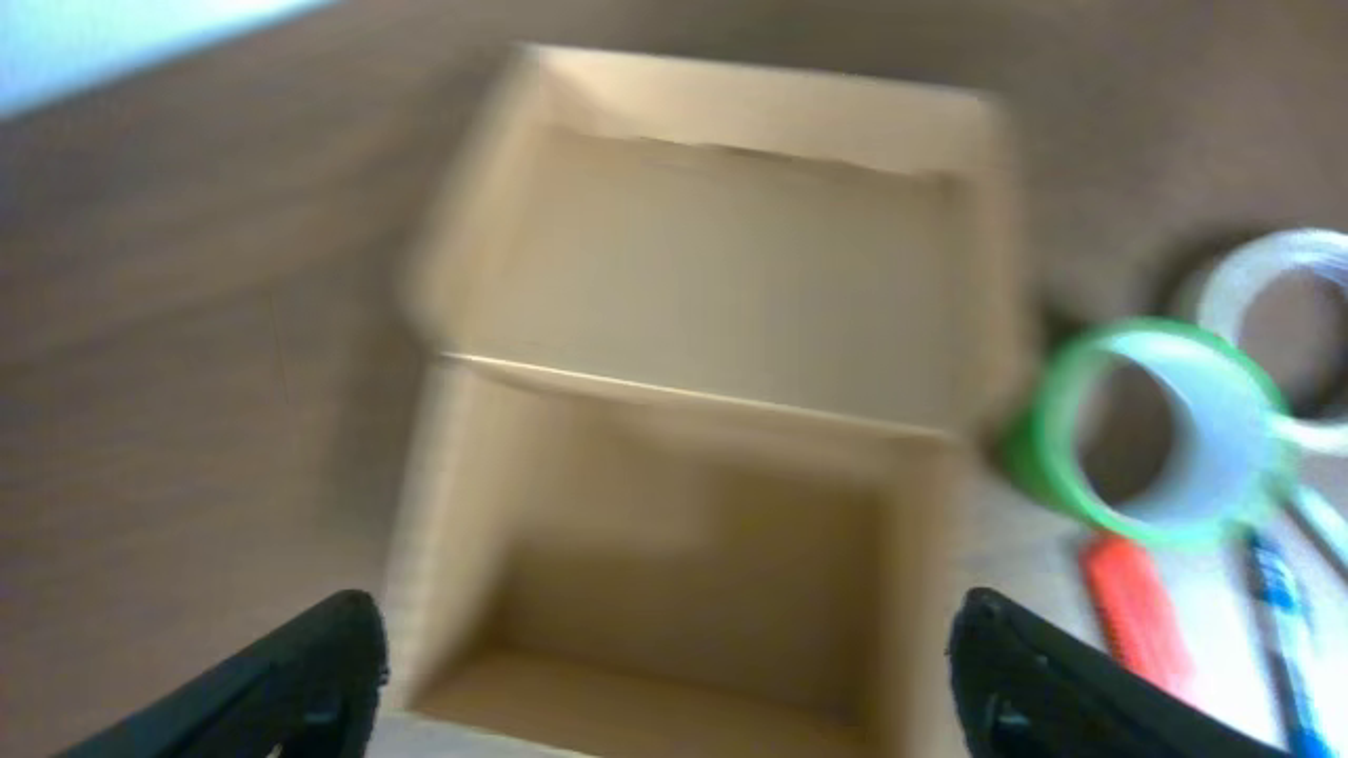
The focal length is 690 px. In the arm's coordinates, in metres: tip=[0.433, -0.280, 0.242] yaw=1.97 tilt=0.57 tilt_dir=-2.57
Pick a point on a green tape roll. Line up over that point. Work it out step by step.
Green tape roll: at (1214, 491)
Going straight down, the gripper lands at: (728, 502)
Error right in the picture ≈ 0.203 m
Error up in the picture ≈ 0.009 m
Picture right, in the arm's axes = (cos(yaw), sin(yaw)) = (cos(1.97), sin(1.97)) = (-0.389, 0.921)
Picture up, in the arm's axes = (-sin(yaw), cos(yaw)) = (-0.921, -0.389)
Move = error right × picture right + error up × picture up = 0.203 × (-0.389, 0.921) + 0.009 × (-0.921, -0.389) = (-0.087, 0.183) m
Goal = tip + move = (0.433, -0.280) + (-0.087, 0.183) = (0.346, -0.097) m
Distance to move = √((-0.087)² + 0.183²) = 0.203 m
Lined up already (within 0.02 m)? 0.203 ≥ 0.02, so no
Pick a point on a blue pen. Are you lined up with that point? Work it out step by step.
Blue pen: at (1285, 624)
Going straight down, the gripper lands at: (728, 502)
Error right in the picture ≈ 0.248 m
Error up in the picture ≈ -0.052 m
Picture right, in the arm's axes = (cos(yaw), sin(yaw)) = (cos(1.97), sin(1.97)) = (-0.389, 0.921)
Picture up, in the arm's axes = (-sin(yaw), cos(yaw)) = (-0.921, -0.389)
Move = error right × picture right + error up × picture up = 0.248 × (-0.389, 0.921) + (-0.052) × (-0.921, -0.389) = (-0.049, 0.249) m
Goal = tip + move = (0.433, -0.280) + (-0.049, 0.249) = (0.384, -0.031) m
Distance to move = √((-0.049)² + 0.249²) = 0.254 m
Lined up (within 0.02 m)? 0.254 ≥ 0.02, so no
